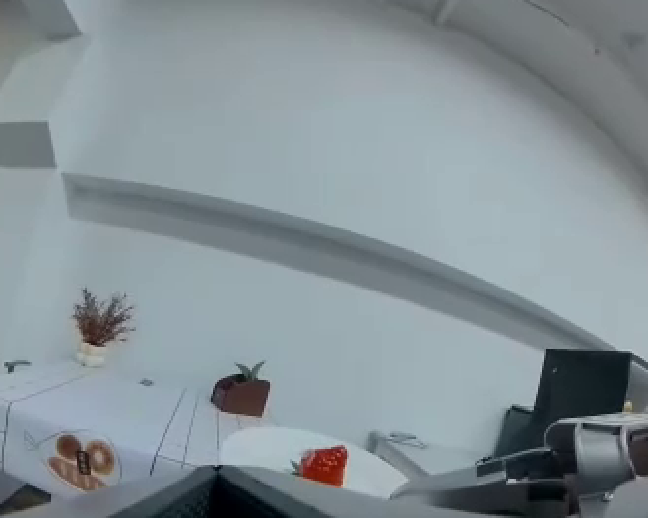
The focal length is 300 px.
| measured depth of point x=343, y=369 | 118 centimetres |
| depth of point x=436, y=444 | 123 centimetres |
| estimated depth of point x=259, y=168 | 113 centimetres |
| point x=203, y=154 camera distance | 109 centimetres |
| point x=280, y=339 distance to camera | 114 centimetres |
| point x=335, y=199 depth value | 118 centimetres |
| point x=327, y=197 distance to camera | 118 centimetres |
| point x=280, y=339 distance from point x=203, y=154 | 79 centimetres |
